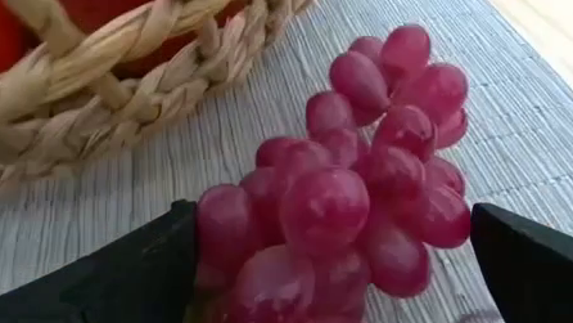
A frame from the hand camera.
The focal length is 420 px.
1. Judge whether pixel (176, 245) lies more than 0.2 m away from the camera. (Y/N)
N
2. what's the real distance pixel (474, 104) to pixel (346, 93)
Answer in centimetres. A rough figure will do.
9 cm
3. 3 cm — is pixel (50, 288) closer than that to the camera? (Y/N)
N
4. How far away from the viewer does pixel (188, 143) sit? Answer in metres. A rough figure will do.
0.17 m
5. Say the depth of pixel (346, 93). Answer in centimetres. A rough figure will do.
12 cm
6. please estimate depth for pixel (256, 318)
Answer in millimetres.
89 mm
